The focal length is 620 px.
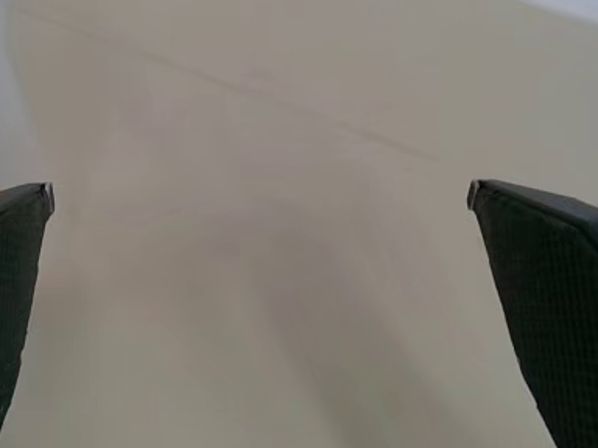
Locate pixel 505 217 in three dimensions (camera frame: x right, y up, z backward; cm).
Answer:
(3.0, 0.1, -9.5)

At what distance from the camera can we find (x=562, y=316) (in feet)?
0.266

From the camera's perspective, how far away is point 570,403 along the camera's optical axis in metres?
0.080

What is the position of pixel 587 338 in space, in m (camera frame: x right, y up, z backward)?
(0.033, -0.013, -0.076)

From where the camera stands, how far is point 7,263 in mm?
78

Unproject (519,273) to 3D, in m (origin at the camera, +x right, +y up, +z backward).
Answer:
(0.031, -0.007, -0.091)

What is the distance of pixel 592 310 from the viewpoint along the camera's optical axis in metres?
0.075

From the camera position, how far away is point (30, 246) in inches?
3.46

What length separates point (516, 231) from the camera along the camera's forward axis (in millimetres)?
92

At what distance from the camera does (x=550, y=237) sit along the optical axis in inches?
3.26

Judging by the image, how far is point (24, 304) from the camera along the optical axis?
0.280 feet

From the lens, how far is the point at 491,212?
0.100 meters
